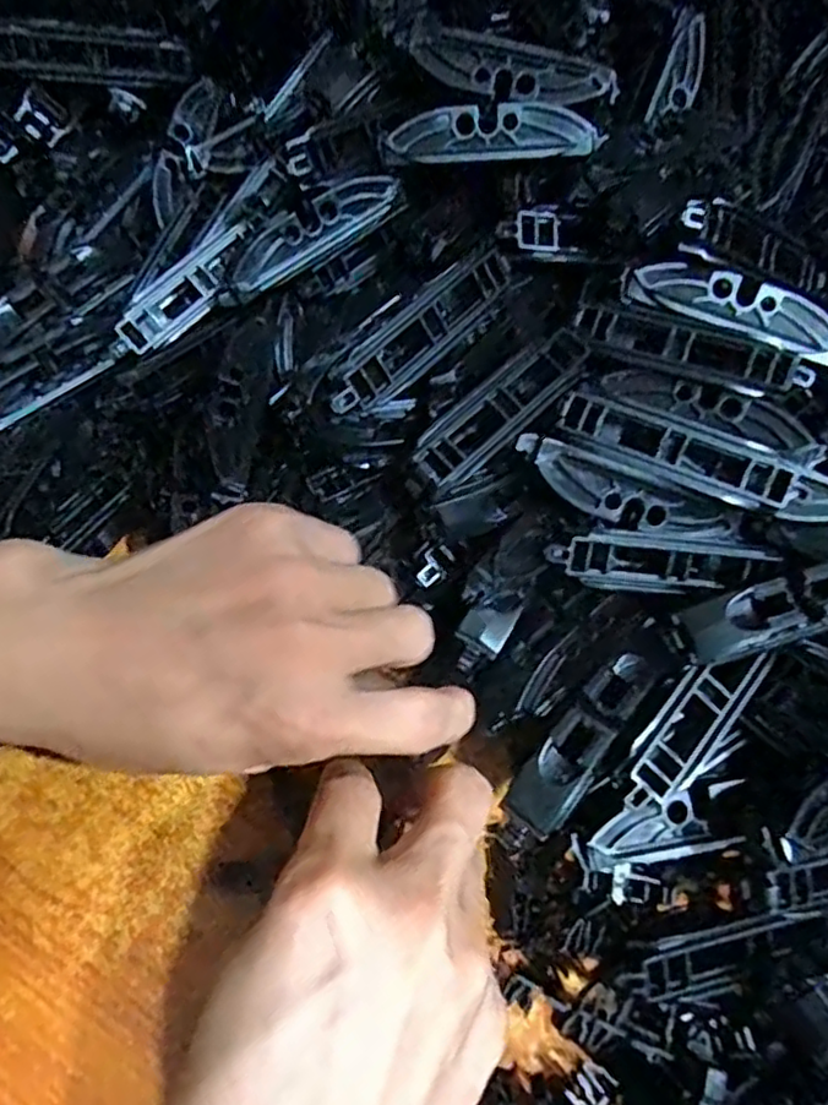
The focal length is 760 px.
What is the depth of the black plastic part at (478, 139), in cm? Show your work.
Edge pixels: (383, 139), (596, 129)
Physical span ≈ 7.7 cm
Span in pixels = √((596 − 383)² + (139 − 129)²) = 213 px
Distance from the camera = focal length × physical span / span in pixels = 760 × 7.7 / 213 = 27.5 cm
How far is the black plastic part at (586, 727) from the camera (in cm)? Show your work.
Edge pixels: (667, 639), (527, 827)
Physical span ≈ 7.0 cm
Span in pixels = √((667 − 527)² + (827 − 639)²) = 234 px
Distance from the camera = focal length × physical span / span in pixels = 760 × 7.0 / 234 = 22.7 cm
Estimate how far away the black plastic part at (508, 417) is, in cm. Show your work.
Edge pixels: (421, 474), (581, 344)
Physical span ≈ 6.7 cm
Span in pixels = √((581 − 421)² + (474 − 344)²) = 206 px
Distance from the camera = focal length × physical span / span in pixels = 760 × 6.7 / 206 = 24.7 cm
